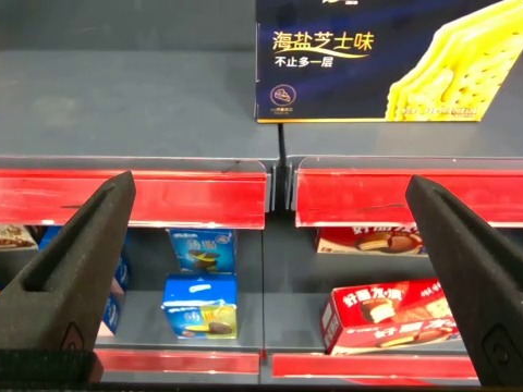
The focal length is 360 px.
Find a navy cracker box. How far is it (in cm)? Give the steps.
Position in the image: (366, 60)
Opposite edges: (257, 60), (514, 60)
Apparent size = 514 − 257 = 257 px
True size ≈ 15.4 cm
Depth = focal length × true size / apparent size = 360 × 15.4 / 257 = 21.6 cm
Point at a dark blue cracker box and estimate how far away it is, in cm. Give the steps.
Position in the image: (199, 303)
Opposite edges: (162, 307), (235, 307)
Apparent size = 235 − 162 = 73 px
True size ≈ 9.6 cm
Depth = focal length × true size / apparent size = 360 × 9.6 / 73 = 47.3 cm
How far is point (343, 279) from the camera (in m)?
0.60
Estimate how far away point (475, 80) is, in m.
0.22
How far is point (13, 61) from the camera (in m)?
0.31
